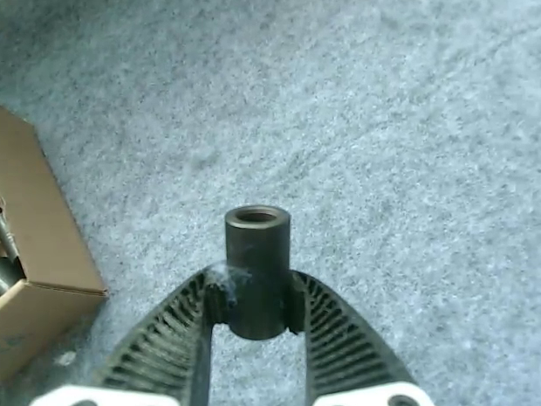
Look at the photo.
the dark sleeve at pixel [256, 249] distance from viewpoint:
10.0 cm.
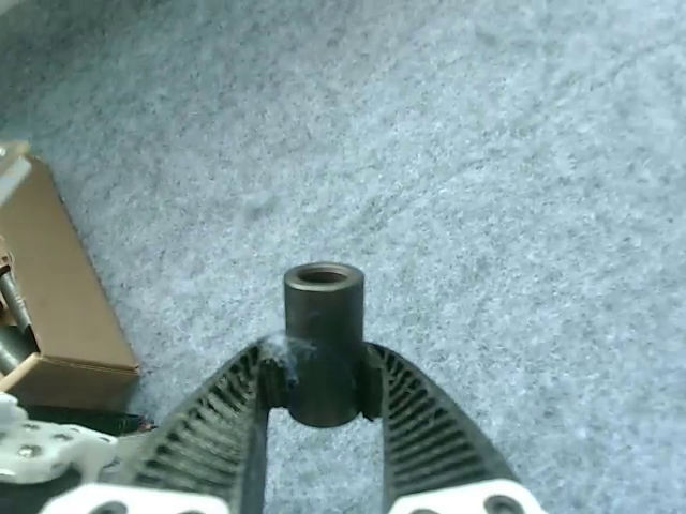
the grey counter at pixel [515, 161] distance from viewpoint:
19.3 cm.
